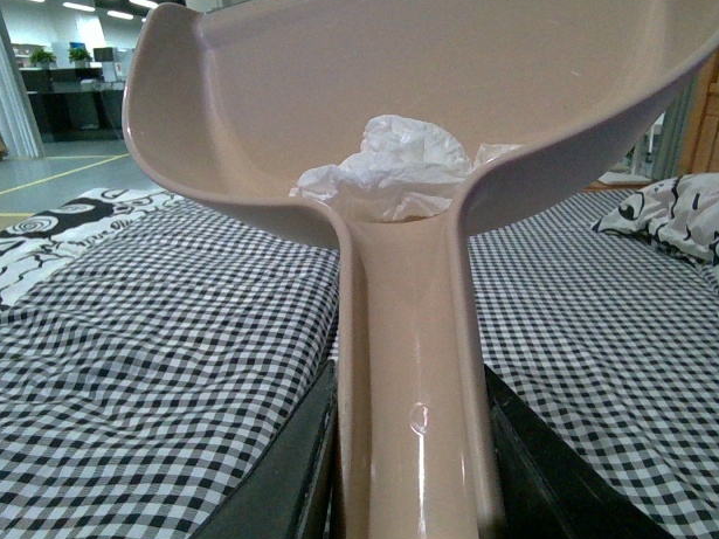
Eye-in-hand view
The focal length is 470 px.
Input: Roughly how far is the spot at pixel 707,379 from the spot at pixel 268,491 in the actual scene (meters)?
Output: 0.751 m
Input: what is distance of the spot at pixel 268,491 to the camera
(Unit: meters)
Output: 0.066 m
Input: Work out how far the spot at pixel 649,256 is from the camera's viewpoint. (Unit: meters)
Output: 1.052 m
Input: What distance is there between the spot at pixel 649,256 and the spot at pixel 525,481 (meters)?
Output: 1.174 m
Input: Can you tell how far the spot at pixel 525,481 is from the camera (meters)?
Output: 0.068 m
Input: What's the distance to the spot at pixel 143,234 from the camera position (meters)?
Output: 0.984 m
